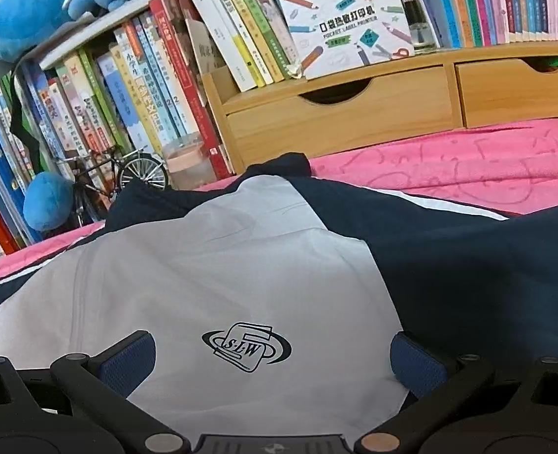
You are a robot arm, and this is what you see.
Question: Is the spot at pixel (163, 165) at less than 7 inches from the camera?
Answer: No.

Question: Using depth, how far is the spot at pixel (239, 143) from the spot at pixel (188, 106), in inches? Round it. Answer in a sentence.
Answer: The spot at pixel (188, 106) lies at a distance from the spot at pixel (239, 143) of about 3 inches.

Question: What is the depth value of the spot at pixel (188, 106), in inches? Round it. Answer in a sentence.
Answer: The distance between the lens and the spot at pixel (188, 106) is 16 inches.

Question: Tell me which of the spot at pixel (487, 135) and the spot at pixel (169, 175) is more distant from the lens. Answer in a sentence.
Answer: Of the spot at pixel (487, 135) and the spot at pixel (169, 175), the one with the larger depth is the spot at pixel (169, 175).

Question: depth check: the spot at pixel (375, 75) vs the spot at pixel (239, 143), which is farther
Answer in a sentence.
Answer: Comparing the spot at pixel (239, 143) and the spot at pixel (375, 75), the more distant object is the spot at pixel (239, 143).

